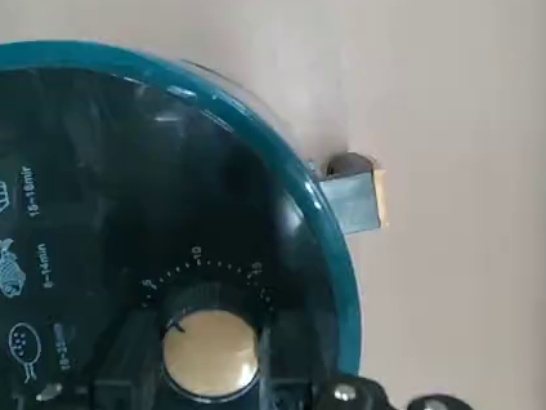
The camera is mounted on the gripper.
Question: Tell me how far into the scene the knob at (209, 350) sits, measured from the camera. [meters] Number only.
Answer: 0.156

Question: From this vantage point, how far off is the spot at pixel (200, 123), in meters? Number only.
Answer: 0.163

Question: Give me the range from the camera to the spot at pixel (16, 179). [meters] Number only.
Answer: 0.162

Question: How much distance lies between the knob at (209, 350) and the spot at pixel (113, 272), point to point, in meters? Number only.
Answer: 0.043

Question: As seen in the photo, which lies farther from the camera: the spot at pixel (113, 272) or the spot at pixel (541, 136)?
Answer: spot at pixel (541, 136)

Question: What's the z-distance of the spot at pixel (174, 183) from the camera, in meters? Number only.
Answer: 0.165

Question: What depth does the camera see the spot at pixel (223, 130) at, in meters? Number only.
Answer: 0.164

